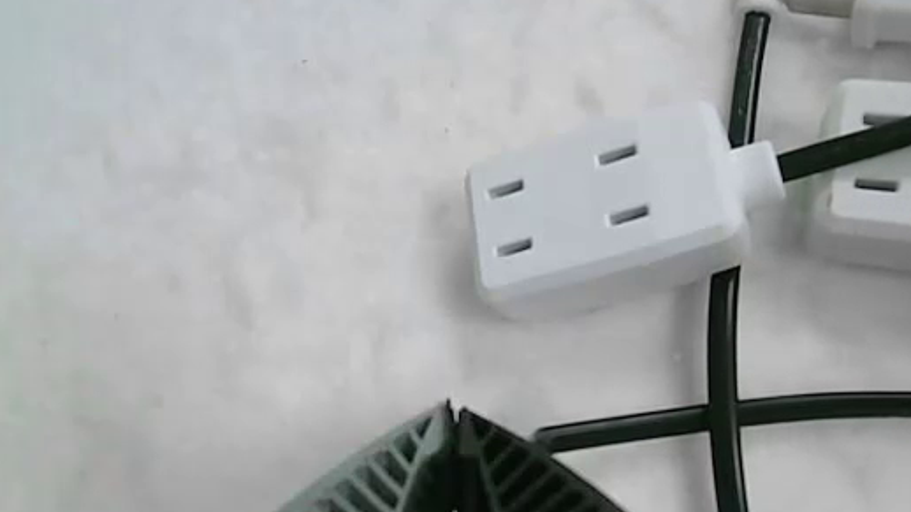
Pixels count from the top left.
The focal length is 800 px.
What depth does the camera see the white outlet socket block seen at <619, 210> at? Give it in m. Number only.
Answer:
0.135
How wide does the white outlet socket block seen at <619, 210> measure? Give it in m. Number only.
Answer:
0.031
How long is the white outlet socket block seen at <619, 210> please? Give it in m. Number only.
Answer:
0.052
